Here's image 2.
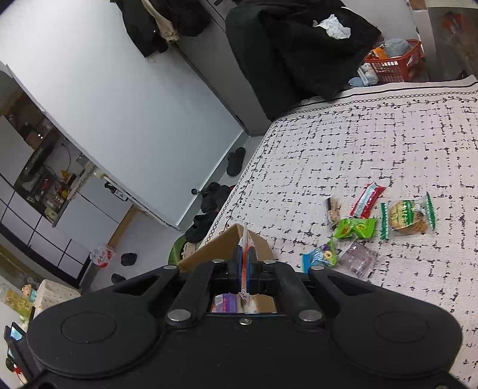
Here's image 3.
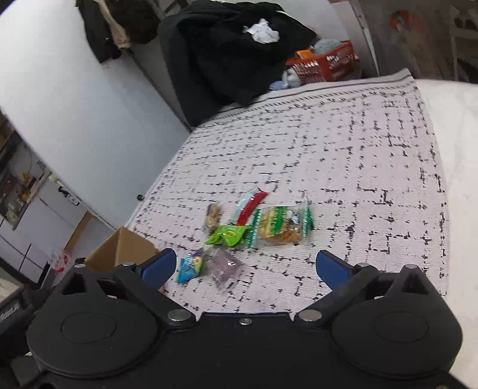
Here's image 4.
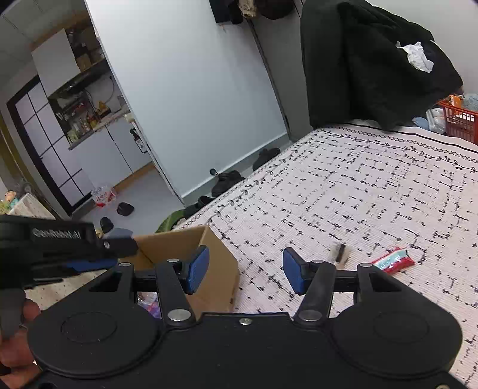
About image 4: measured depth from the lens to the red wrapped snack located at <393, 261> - 20 cm
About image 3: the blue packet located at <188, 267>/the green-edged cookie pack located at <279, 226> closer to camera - the green-edged cookie pack
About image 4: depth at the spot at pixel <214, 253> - 24 cm
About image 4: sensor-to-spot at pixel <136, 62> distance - 95 cm
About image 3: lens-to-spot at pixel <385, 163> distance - 24 cm
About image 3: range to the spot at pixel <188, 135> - 166 cm
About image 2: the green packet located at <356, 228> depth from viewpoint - 28 cm
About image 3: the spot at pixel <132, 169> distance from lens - 134 cm
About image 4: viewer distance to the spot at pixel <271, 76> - 135 cm
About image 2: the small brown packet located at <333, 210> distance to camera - 33 cm
